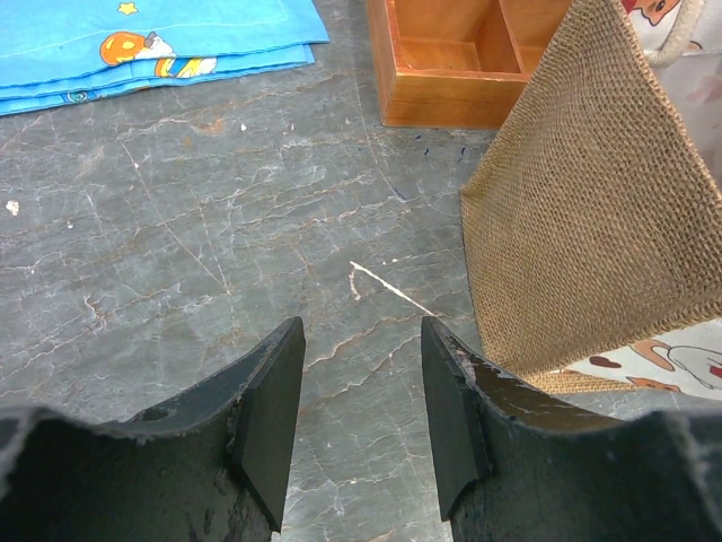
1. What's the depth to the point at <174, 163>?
around 0.280 meters
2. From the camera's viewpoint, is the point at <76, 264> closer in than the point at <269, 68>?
yes
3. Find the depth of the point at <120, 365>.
around 0.229 meters
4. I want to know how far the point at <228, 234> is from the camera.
around 0.266 meters
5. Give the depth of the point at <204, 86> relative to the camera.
around 0.307 meters
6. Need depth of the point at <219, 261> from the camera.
around 0.259 meters
